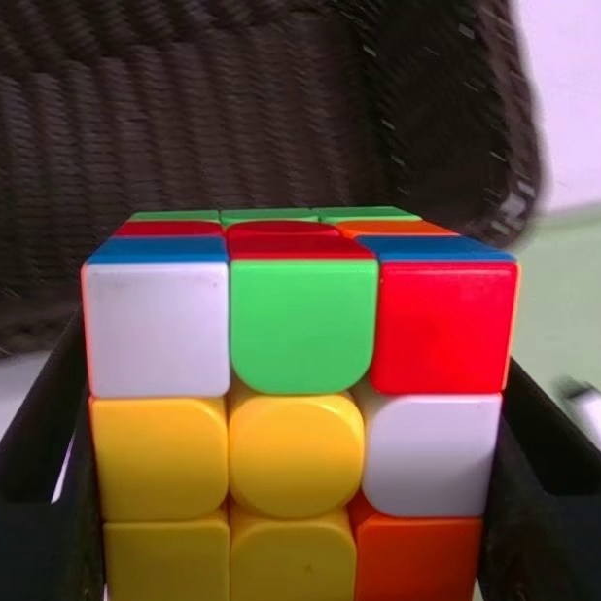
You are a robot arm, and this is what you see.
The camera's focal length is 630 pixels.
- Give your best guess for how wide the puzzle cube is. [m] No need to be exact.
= 0.02
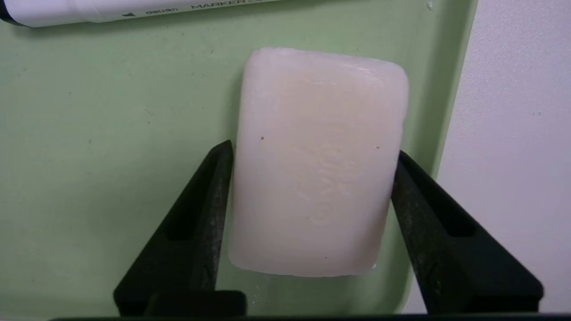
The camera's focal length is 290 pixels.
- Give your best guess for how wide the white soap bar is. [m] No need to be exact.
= 0.06
